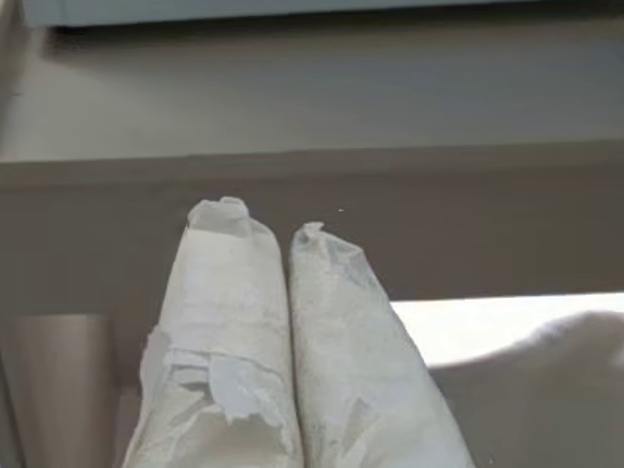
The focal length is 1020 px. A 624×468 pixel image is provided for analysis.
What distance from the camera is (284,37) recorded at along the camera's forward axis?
58.3 cm

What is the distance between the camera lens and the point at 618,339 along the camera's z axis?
0.770m

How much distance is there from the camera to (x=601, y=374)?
30.30 inches

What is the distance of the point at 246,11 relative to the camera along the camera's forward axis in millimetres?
576

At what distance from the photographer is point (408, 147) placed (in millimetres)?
497

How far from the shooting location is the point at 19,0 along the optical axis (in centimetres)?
59.7

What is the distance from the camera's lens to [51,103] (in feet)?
1.722
